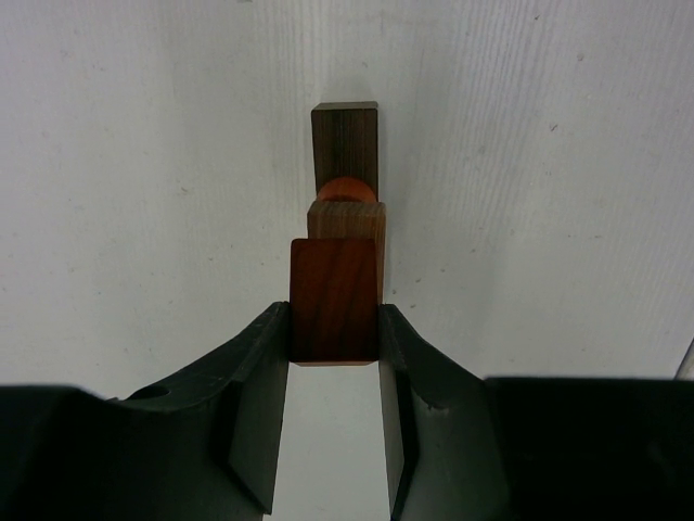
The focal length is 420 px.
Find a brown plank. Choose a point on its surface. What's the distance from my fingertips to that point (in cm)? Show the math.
Where the fingertips would meet: at (330, 333), depth ≈ 14.8 cm
Brown plank: at (333, 270), depth ≈ 15.0 cm
Forward = object depth - fingertip depth = 15.0 - 14.8 = 0.2 cm
Right of the fingertips ≈ 0.1 cm
Down from the fingertips ≈ -2.2 cm
Total distance = √(forward² + right² + down²) = √(0.2² + 0.1² + (-2.2)²) = 2.2 cm
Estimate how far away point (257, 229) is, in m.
0.249
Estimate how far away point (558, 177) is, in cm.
22.8
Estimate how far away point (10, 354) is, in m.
0.298
